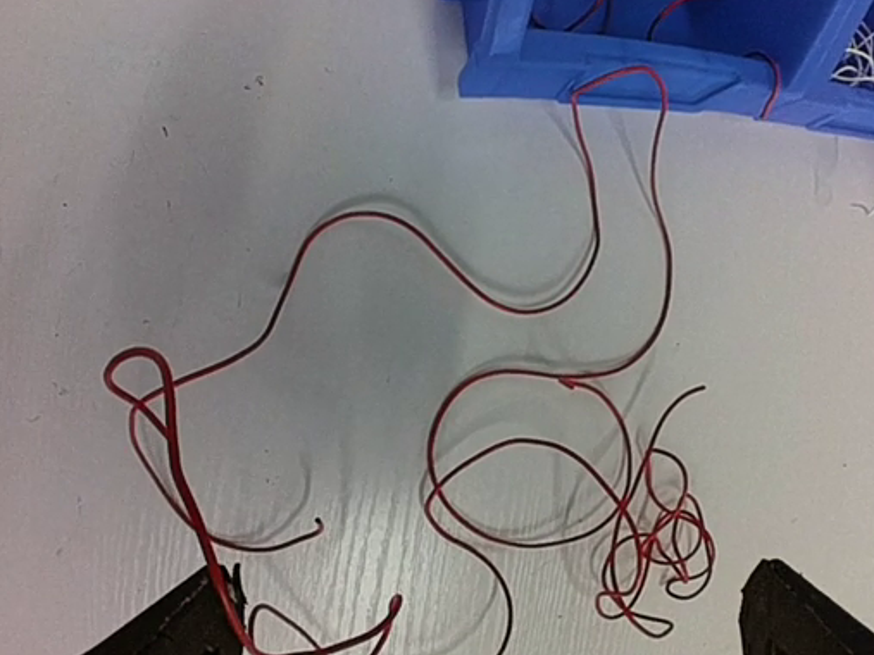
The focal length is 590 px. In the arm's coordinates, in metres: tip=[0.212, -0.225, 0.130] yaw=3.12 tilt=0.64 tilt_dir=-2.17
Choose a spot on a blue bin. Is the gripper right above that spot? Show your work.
Blue bin: pixel (649, 74)
Going straight down, the gripper lands at: (363, 471)
Offset right in the picture: about 0.097 m
Offset up in the picture: about 0.151 m
Picture right, in the arm's axes = (cos(yaw), sin(yaw)) = (cos(3.12), sin(3.12)) = (-1.000, 0.022)
Picture up, in the arm's axes = (-sin(yaw), cos(yaw)) = (-0.022, -1.000)
Move = offset right * picture right + offset up * picture up = 0.097 * (-1.000, 0.022) + 0.151 * (-0.022, -1.000) = (-0.100, -0.149) m
New position = tip + move = (0.212, -0.225) + (-0.100, -0.149) = (0.112, -0.374) m
Distance to move = sqrt((-0.100)^2 + (-0.149)^2) = 0.179 m
Lined up (within 0.02 m)? 0.179 >= 0.02, so no
